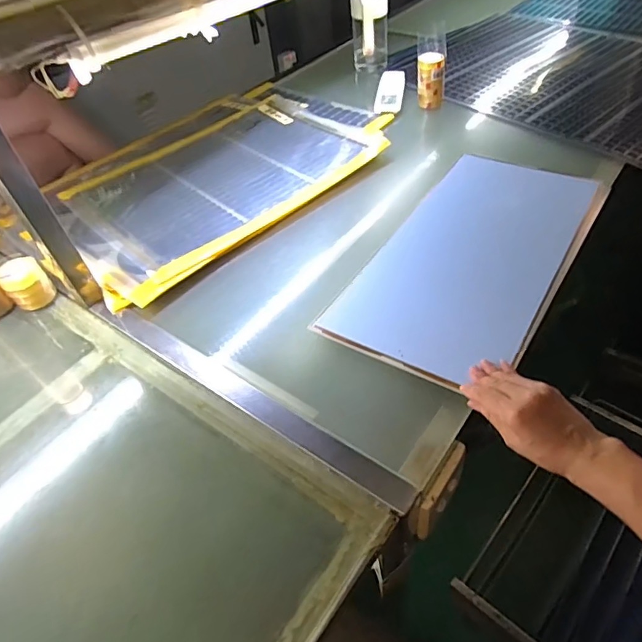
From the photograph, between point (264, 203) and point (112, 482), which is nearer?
point (112, 482)

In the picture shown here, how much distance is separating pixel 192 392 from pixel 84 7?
0.432 metres

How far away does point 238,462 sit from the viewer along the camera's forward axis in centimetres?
49.9

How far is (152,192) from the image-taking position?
86.7 centimetres

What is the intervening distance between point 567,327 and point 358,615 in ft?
3.585

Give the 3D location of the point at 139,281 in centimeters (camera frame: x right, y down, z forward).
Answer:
(-25.5, -5.4, 70.0)

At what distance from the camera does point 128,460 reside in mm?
509

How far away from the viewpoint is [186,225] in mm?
773

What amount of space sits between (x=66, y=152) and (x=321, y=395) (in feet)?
4.322

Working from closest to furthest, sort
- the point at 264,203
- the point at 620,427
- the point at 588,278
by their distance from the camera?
the point at 264,203
the point at 620,427
the point at 588,278

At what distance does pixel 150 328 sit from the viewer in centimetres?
65.9

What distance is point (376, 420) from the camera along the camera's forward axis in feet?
1.939

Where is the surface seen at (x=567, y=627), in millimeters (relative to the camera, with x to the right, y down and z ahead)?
(428, 532, 789)

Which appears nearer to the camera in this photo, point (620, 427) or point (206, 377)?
point (206, 377)

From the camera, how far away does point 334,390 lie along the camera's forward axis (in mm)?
638

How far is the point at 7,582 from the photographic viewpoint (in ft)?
1.459

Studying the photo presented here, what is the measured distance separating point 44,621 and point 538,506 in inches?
32.53

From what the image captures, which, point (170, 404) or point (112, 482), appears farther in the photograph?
point (170, 404)

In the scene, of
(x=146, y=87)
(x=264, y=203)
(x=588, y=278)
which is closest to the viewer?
(x=264, y=203)

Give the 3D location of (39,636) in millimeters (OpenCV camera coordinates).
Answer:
(-231, 260, 406)

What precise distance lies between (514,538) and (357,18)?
1169 millimetres

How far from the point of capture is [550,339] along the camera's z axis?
1.323m

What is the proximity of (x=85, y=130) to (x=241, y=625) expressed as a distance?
1568 mm
